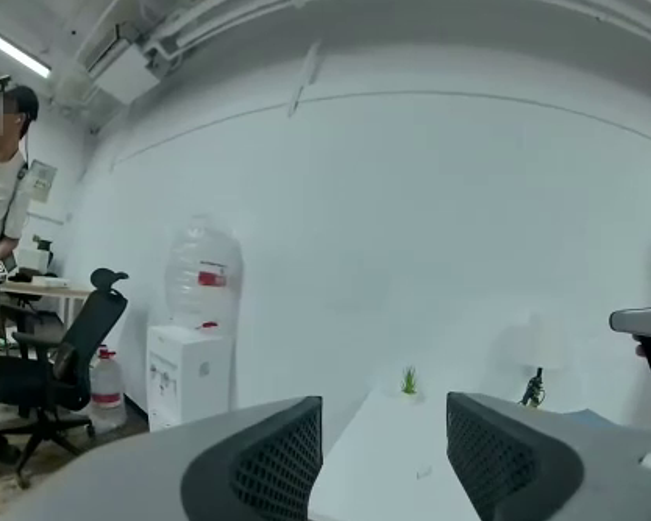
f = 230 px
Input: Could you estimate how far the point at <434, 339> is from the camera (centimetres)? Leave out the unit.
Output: 77.1
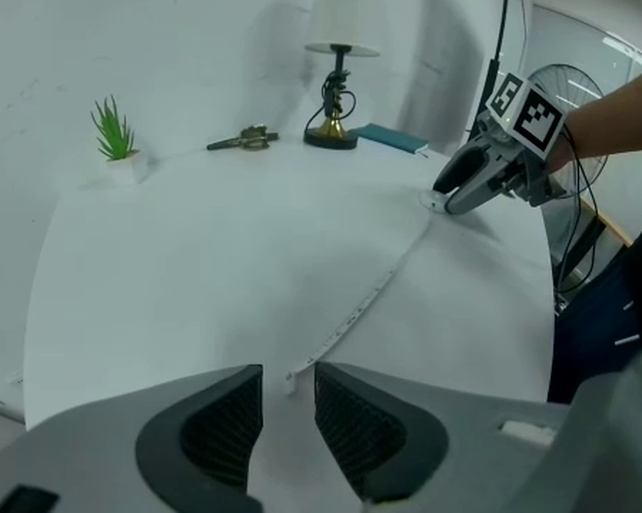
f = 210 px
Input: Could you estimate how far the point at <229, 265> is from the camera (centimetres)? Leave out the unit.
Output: 17.1
